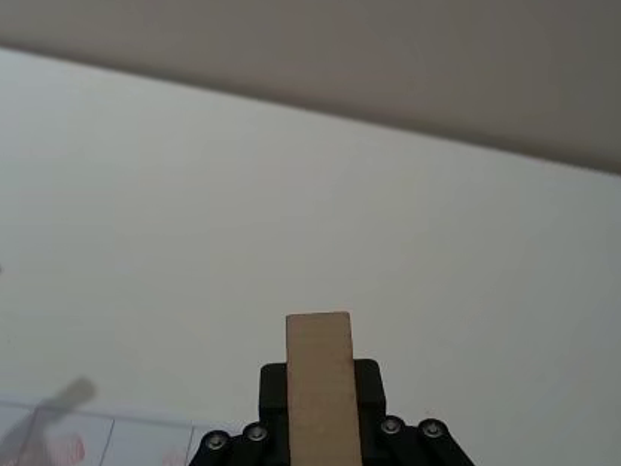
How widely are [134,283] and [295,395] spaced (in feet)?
0.48

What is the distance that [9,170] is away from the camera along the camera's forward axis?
316 millimetres

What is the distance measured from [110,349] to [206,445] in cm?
12.9

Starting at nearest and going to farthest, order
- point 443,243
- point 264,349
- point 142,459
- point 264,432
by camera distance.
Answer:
1. point 264,432
2. point 142,459
3. point 264,349
4. point 443,243

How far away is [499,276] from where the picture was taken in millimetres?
278

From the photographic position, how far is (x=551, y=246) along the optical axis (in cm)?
28.7

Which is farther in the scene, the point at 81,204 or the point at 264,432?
the point at 81,204

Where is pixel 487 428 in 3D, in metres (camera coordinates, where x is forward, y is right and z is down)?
(0.240, 0.072, 0.080)

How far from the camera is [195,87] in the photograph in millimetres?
368

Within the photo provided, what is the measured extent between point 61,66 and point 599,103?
1.025 ft

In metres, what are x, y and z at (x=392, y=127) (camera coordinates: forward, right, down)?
(0.345, 0.048, -0.062)

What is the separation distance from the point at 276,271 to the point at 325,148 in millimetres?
85

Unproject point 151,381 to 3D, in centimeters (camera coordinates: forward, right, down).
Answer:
(25.2, -6.9, 6.4)

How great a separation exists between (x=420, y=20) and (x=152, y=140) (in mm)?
157

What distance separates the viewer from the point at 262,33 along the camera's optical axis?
32.5cm

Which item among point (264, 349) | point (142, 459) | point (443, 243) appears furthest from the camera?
point (443, 243)

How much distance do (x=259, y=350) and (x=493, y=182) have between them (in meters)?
0.15

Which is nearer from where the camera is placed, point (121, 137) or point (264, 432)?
point (264, 432)

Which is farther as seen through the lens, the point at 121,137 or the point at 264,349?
the point at 121,137

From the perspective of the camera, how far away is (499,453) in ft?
0.77

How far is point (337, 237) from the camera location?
0.29m

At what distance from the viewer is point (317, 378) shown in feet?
0.52

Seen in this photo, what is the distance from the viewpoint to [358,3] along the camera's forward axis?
11.56 inches
